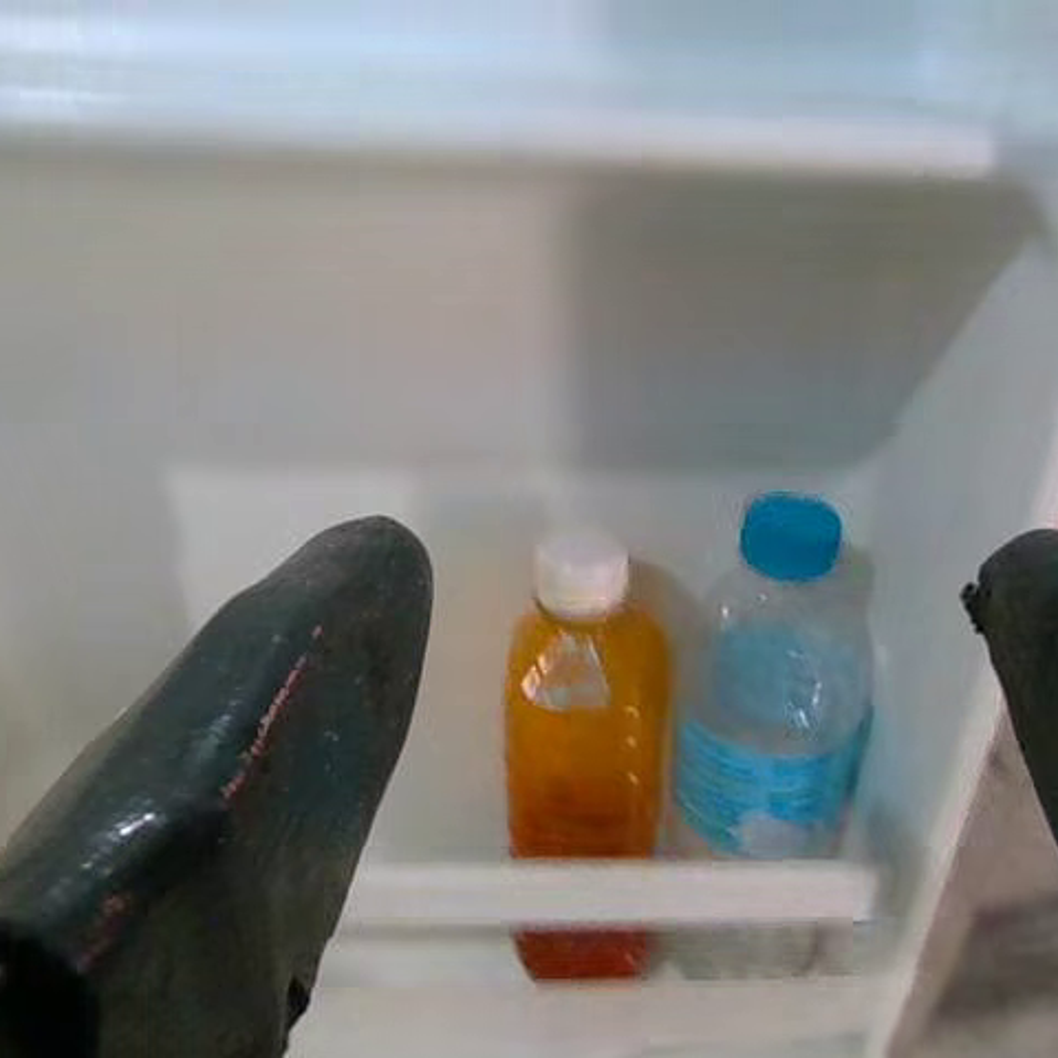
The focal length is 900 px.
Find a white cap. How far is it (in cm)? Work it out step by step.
Position in the image: (580, 563)
Opposite edges: (534, 574), (627, 574)
Apparent span = 627 − 534 = 93 px
Real span ≈ 3.0 cm
Depth = focal length × real span / apparent span = 900 × 3.0 / 93 = 29.0 cm
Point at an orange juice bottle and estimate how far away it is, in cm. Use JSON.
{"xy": [589, 671], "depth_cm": 29.3}
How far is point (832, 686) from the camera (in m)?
0.277
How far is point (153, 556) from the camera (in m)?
0.307
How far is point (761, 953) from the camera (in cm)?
31.6
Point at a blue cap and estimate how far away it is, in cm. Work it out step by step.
Position in the image: (790, 538)
Opposite edges: (741, 536), (840, 536)
Apparent span = 840 − 741 = 99 px
Real span ≈ 2.9 cm
Depth = focal length × real span / apparent span = 900 × 2.9 / 99 = 26.4 cm
